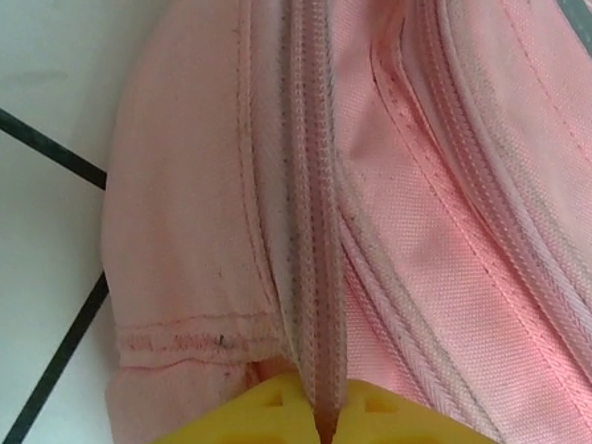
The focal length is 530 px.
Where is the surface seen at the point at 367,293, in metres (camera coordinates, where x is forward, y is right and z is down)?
(0.110, 0.015, 0.015)

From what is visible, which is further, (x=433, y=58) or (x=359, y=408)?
(x=433, y=58)

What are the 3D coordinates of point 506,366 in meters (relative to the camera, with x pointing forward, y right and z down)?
(0.123, 0.050, 0.034)

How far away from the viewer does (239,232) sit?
89 millimetres

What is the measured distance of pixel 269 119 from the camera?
86 millimetres

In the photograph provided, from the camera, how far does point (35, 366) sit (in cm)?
12.2

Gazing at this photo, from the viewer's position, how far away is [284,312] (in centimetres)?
8.3

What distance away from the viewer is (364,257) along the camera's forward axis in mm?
109

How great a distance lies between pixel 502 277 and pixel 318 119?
6.6cm

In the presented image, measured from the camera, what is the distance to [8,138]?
4.60 inches

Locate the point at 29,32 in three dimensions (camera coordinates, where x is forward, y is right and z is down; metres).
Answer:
(0.118, -0.059, -0.042)

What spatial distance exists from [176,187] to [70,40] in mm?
52

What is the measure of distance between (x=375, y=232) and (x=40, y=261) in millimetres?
76

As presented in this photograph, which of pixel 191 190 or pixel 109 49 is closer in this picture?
pixel 191 190

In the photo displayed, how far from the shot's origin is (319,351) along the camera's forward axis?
82 mm

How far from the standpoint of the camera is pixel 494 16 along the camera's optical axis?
0.12 m

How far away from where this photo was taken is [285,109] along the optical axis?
3.37 inches

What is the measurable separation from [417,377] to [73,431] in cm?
8.3

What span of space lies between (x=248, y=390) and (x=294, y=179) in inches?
1.45

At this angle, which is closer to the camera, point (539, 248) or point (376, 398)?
point (376, 398)

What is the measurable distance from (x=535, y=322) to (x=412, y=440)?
7.0 centimetres
